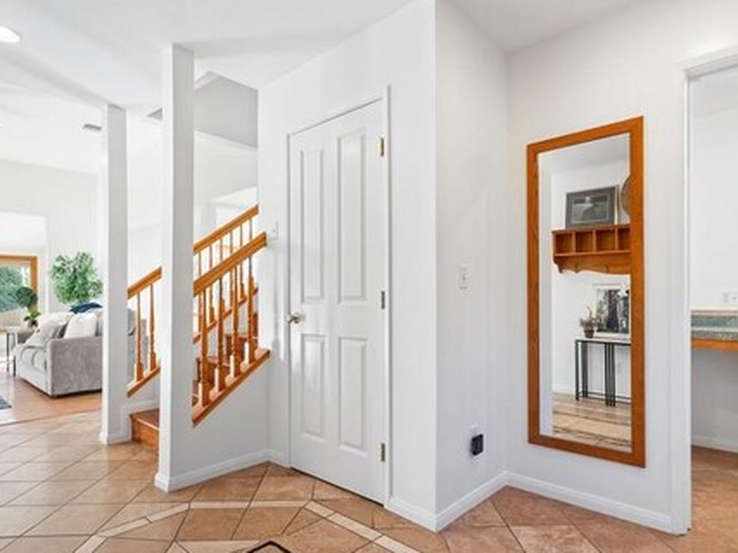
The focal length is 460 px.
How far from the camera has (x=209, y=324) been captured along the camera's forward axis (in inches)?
141

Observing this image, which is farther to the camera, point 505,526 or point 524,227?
point 524,227

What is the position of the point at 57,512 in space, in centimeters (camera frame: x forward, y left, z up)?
(228, 156, -119)

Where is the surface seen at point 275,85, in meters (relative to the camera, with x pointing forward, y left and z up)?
(3.13, 0.62, 1.28)

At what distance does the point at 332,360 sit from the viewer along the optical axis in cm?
266

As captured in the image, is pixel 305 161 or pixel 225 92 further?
pixel 225 92

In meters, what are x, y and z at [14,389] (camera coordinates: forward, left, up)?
(5.25, 4.05, -1.30)

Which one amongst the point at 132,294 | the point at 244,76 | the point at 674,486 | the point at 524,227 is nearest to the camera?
the point at 674,486

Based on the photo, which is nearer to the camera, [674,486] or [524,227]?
[674,486]

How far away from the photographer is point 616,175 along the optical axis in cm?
235

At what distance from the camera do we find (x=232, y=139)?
14.1 feet

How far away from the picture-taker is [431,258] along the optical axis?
2.18 metres

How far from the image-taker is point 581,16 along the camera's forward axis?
2393 millimetres

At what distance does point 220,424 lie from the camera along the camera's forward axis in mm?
2802

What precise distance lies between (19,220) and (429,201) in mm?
7917

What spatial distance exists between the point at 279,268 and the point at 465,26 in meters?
1.75

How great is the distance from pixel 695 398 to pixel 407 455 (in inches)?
92.0

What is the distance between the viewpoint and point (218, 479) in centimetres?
270

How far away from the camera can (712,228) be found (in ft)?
10.8

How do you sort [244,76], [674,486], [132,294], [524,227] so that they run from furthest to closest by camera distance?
[132,294], [244,76], [524,227], [674,486]

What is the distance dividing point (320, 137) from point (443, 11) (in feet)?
3.12

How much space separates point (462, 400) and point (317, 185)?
149 cm

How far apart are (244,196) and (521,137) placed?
433cm
